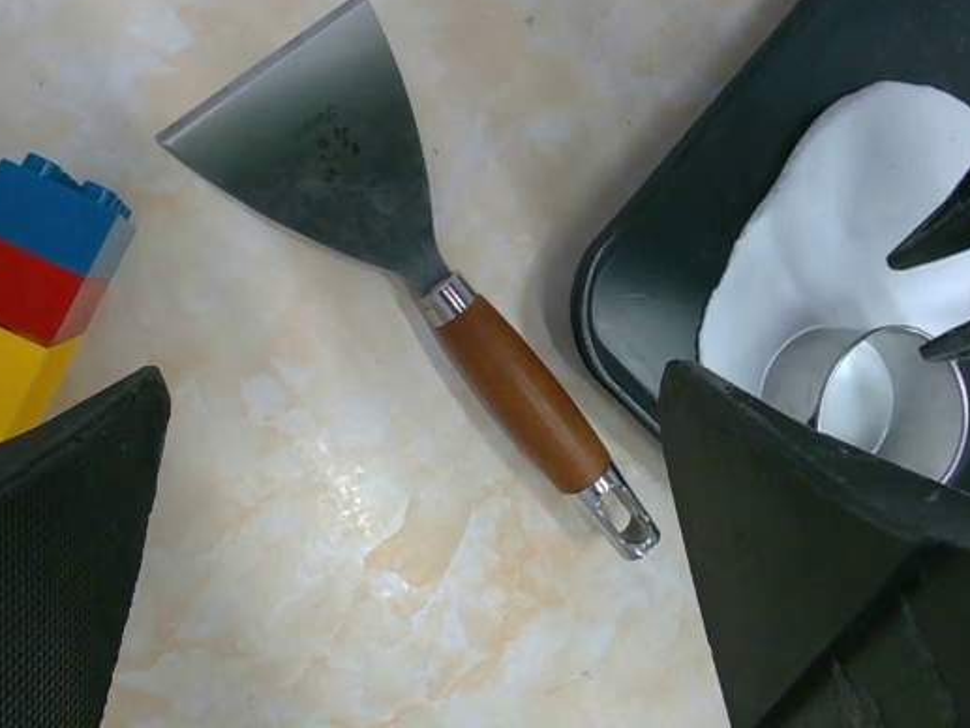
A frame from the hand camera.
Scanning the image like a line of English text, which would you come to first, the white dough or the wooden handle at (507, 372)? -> the wooden handle
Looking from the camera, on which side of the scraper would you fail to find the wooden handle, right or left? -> left
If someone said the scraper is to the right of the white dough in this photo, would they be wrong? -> yes
